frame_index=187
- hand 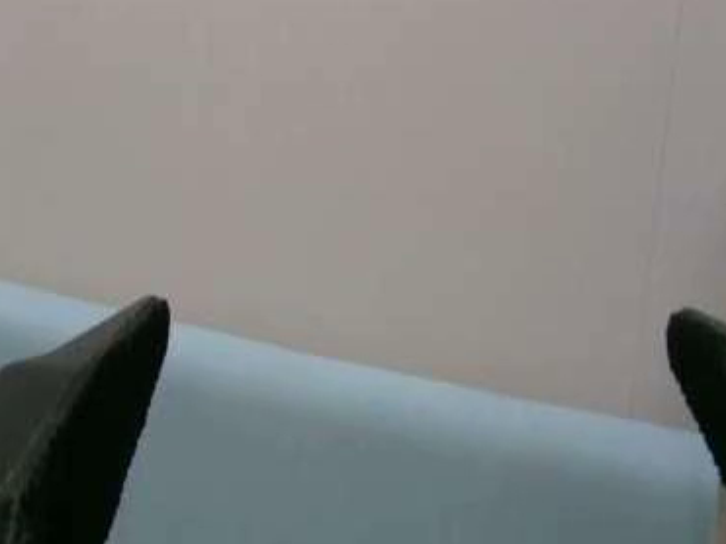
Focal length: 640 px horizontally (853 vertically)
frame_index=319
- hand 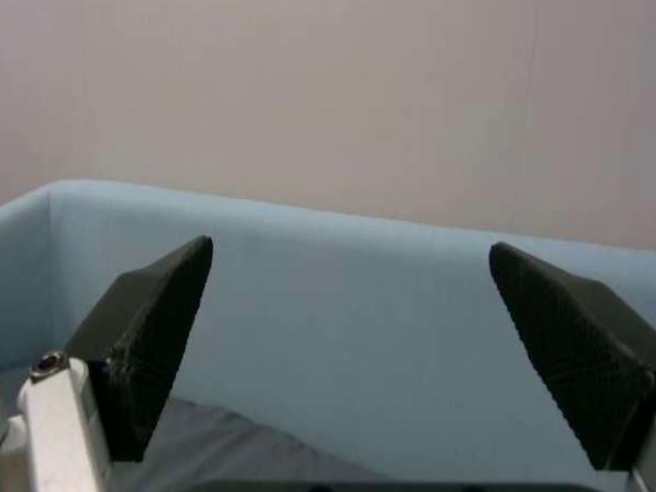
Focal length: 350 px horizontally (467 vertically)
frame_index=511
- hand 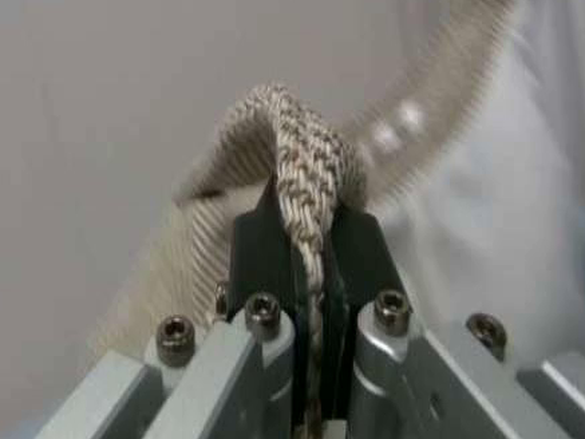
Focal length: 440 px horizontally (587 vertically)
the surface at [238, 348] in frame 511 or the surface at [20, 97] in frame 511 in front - The surface at [238, 348] in frame 511
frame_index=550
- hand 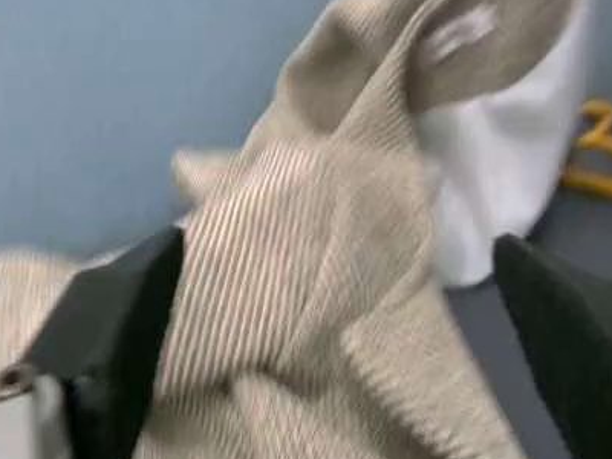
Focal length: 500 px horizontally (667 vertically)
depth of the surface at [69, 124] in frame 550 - 554 millimetres
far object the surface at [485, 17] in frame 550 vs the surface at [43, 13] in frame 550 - The surface at [43, 13] in frame 550
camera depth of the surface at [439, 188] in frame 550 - 366 millimetres
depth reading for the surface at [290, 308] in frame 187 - 513 millimetres
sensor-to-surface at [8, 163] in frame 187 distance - 592 millimetres
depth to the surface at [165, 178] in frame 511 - 634 millimetres
